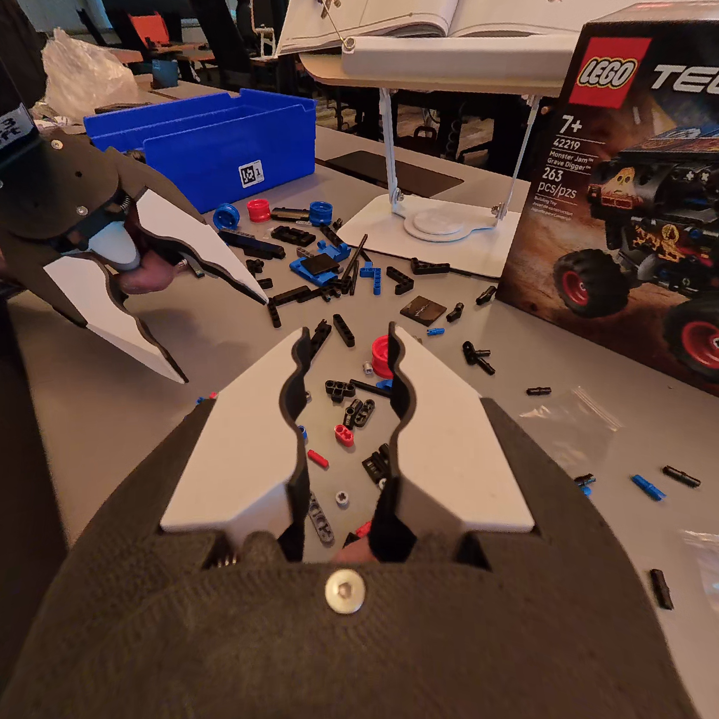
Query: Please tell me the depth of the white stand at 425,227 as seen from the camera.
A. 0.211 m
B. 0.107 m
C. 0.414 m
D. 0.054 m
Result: C.
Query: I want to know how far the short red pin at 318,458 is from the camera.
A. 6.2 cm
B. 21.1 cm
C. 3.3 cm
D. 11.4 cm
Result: B.
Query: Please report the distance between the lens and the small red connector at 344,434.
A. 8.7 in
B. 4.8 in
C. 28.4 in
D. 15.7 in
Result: A.
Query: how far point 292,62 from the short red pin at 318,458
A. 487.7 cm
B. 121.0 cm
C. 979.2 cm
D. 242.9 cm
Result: B.
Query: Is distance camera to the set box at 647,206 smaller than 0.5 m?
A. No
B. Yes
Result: B.
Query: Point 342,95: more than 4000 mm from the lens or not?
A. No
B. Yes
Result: A.
